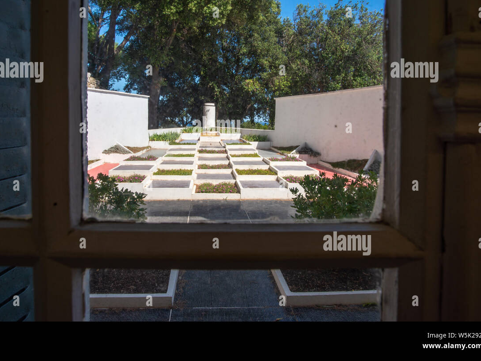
greater camera distance (the concrete planter box at pixel x=325, y=295, the spot at x=286, y=233): concrete planter box at pixel x=325, y=295
the spot at x=427, y=76 ↔ the concrete planter box at pixel x=325, y=295 distance (meters): 3.5
measured depth of the spot at x=56, y=60 (meters): 2.2
the spot at x=427, y=76 observed depth (meters): 2.2
distance camera to the spot at x=427, y=205 (meters): 2.2
measured distance the spot at x=427, y=205 to the spot at x=286, y=233 (meters): 0.8
